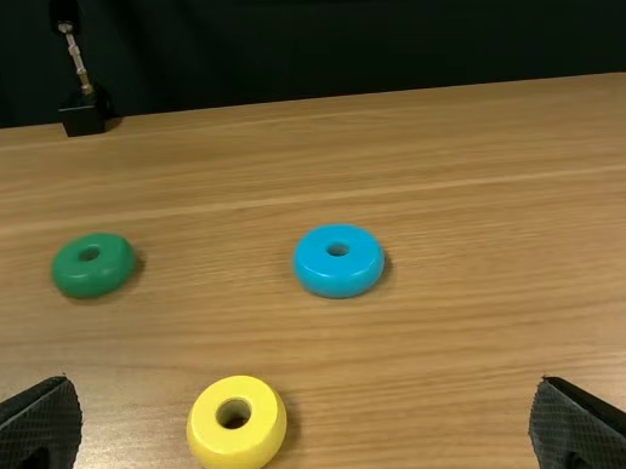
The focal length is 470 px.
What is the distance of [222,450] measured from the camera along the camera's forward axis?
0.21m

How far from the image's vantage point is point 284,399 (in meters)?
0.26

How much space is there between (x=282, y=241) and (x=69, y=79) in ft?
1.65

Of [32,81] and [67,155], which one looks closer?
[67,155]

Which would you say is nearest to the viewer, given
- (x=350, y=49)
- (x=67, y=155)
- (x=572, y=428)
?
(x=572, y=428)

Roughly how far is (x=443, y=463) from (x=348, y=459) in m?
0.04

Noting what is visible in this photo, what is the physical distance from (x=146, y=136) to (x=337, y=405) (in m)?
0.41

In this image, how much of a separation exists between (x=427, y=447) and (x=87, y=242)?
0.27 m

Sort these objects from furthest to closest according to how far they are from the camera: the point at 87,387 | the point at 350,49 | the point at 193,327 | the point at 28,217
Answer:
the point at 350,49 > the point at 28,217 > the point at 193,327 > the point at 87,387

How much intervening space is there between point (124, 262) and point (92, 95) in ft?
1.08

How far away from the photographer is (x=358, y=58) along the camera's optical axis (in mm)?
679

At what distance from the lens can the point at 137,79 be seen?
694mm

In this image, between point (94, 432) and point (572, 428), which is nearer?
point (572, 428)

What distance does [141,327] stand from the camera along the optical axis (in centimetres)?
30.6

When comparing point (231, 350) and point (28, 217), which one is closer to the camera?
point (231, 350)

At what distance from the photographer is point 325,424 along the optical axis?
0.24m

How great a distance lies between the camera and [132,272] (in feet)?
1.15

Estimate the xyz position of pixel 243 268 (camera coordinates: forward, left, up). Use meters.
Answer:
(0.347, 0.051, -0.025)

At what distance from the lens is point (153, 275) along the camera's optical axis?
0.35 m

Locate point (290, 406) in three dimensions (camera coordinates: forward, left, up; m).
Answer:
(0.254, 0.012, -0.093)

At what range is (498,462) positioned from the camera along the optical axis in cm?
22.5

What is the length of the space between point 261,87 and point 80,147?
0.28 m

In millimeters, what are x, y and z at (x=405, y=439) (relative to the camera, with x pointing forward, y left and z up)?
(237, -46, -103)
